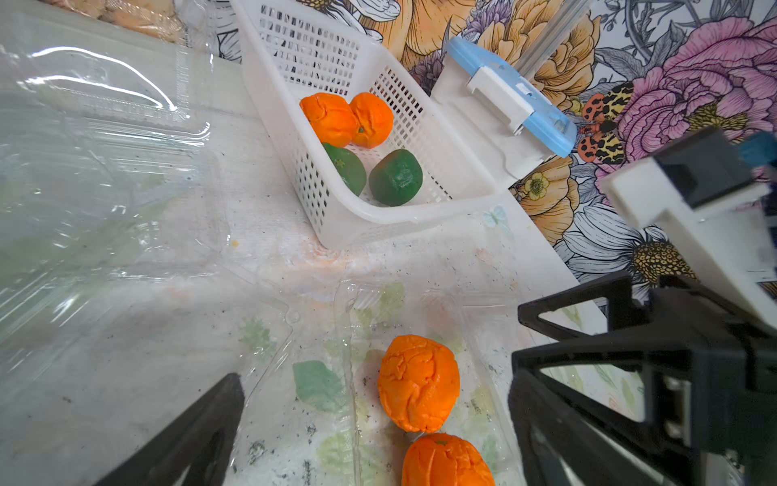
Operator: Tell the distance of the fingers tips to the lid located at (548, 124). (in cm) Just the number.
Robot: 40.5
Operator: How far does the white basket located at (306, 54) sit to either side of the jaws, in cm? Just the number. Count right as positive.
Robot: -10.6
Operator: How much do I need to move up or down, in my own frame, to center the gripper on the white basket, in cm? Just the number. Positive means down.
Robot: -12.8
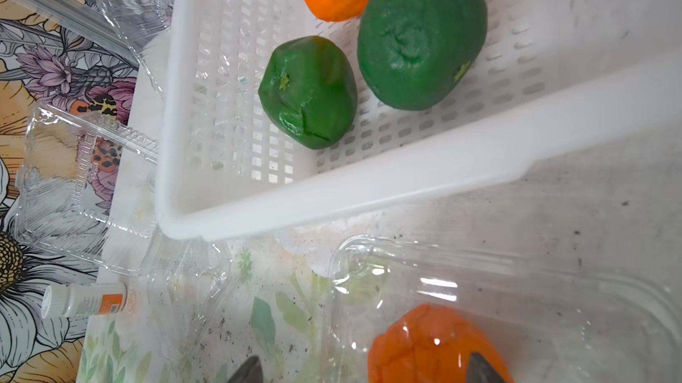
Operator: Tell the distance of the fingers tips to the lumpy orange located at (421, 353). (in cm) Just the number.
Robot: 5.5
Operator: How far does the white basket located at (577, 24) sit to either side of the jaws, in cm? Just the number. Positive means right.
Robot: 11.6
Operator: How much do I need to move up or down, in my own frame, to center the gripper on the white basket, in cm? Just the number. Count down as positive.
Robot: -10.2
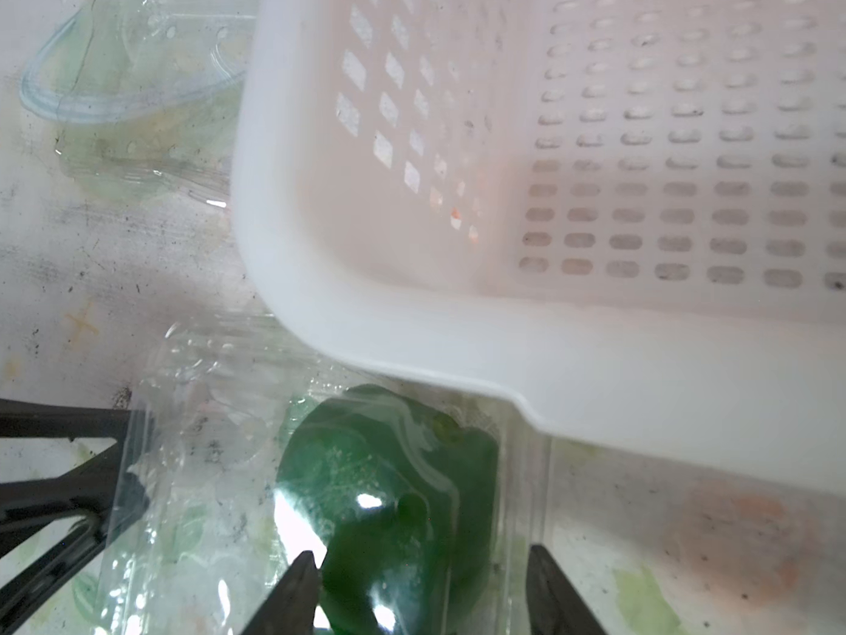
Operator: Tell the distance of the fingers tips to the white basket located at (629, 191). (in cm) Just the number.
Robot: 14.0
